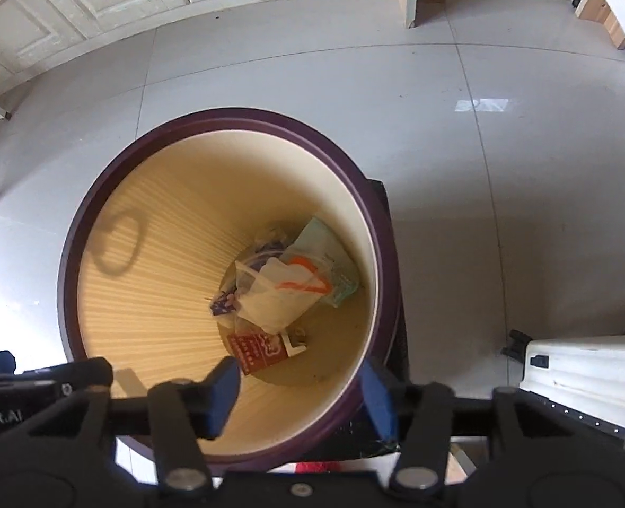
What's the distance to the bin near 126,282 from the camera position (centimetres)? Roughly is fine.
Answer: 32 cm
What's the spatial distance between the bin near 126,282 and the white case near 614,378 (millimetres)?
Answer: 491 mm
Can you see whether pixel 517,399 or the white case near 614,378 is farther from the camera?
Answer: the white case near 614,378
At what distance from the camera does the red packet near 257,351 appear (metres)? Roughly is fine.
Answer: 0.45 m
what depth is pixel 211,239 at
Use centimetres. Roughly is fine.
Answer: 42 cm
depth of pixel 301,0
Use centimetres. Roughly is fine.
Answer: 87 cm
